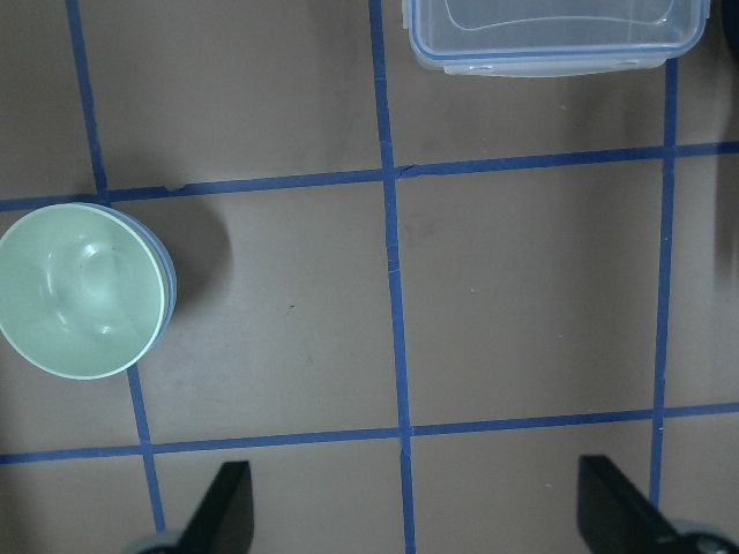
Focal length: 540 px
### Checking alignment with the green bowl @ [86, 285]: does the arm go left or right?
left

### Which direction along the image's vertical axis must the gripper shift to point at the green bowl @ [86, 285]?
up

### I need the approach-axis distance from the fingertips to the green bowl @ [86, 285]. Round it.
12 inches

